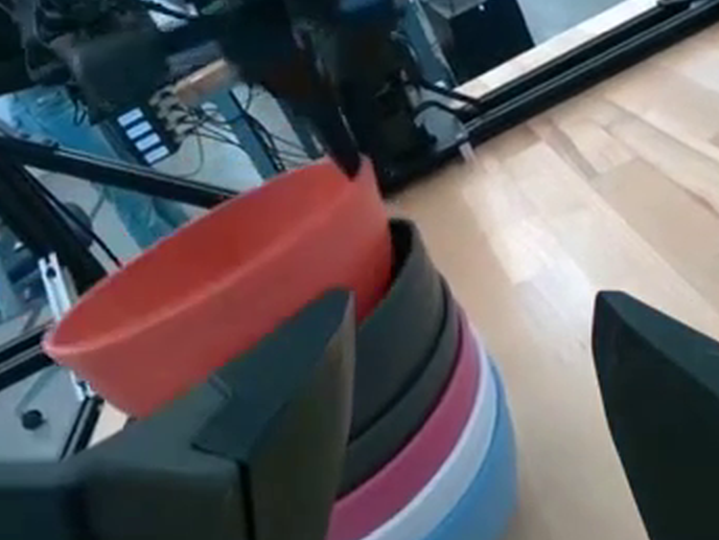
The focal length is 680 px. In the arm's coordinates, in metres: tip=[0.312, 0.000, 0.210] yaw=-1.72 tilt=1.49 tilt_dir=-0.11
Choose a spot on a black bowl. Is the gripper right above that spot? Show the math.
Black bowl: at (421, 323)
Spot straight below the gripper: below the image
Error right in the image ≈ -0.050 m
Error up in the image ≈ 0.124 m
Image right, in the arm's axes = (cos(yaw), sin(yaw)) = (cos(-1.72), sin(-1.72)) = (-0.149, -0.989)
Image up, in the arm's axes = (-sin(yaw), cos(yaw)) = (0.989, -0.149)
Move = error right * image right + error up * image up = -0.050 * (-0.149, -0.989) + 0.124 * (0.989, -0.149) = (0.130, 0.031) m
Target = tip + move = (0.312, 0.000) + (0.130, 0.031) = (0.442, 0.031) m
Distance to move = sqrt(0.130^2 + 0.031^2) = 0.134 m
Lined up (within 0.02 m)? 0.134 >= 0.02, so no
